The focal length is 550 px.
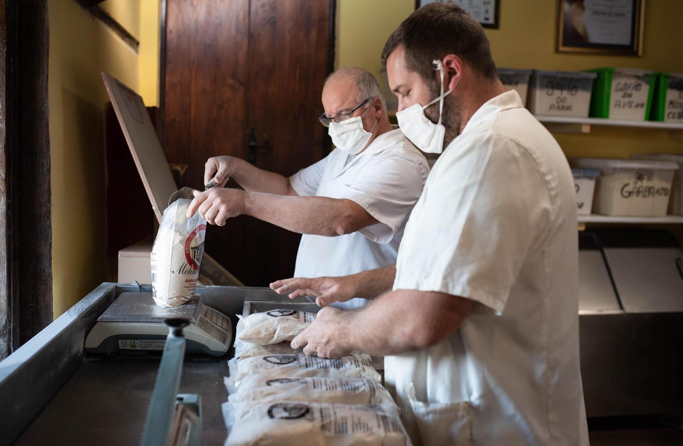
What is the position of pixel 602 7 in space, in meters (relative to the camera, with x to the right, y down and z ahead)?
(1.48, -1.22, 3.09)

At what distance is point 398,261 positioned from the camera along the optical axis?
3.05 ft

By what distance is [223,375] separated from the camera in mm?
1150

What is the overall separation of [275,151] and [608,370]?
6.88 feet

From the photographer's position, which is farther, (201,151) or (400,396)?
(201,151)

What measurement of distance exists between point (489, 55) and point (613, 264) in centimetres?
234

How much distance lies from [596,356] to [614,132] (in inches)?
53.3

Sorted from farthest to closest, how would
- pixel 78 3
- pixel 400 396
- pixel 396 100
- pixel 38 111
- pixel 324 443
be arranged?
pixel 396 100, pixel 78 3, pixel 38 111, pixel 400 396, pixel 324 443

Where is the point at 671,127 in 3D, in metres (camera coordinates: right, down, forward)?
(1.81, -0.52, 3.00)

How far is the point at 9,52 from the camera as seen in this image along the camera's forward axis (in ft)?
4.64

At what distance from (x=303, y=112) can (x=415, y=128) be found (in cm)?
196

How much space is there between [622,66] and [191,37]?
8.10ft

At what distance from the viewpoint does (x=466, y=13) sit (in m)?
1.07

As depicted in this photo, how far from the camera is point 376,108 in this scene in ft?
6.01

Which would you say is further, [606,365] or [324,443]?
[606,365]

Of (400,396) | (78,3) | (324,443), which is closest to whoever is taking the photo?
(324,443)

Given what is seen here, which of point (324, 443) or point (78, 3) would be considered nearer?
point (324, 443)

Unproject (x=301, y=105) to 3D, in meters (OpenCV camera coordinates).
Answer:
(-0.22, -0.66, 3.05)

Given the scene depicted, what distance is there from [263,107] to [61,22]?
1419 mm

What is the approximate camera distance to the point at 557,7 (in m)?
3.10

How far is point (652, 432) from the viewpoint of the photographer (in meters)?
2.83

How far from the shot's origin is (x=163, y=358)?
635mm

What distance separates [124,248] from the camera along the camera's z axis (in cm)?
212
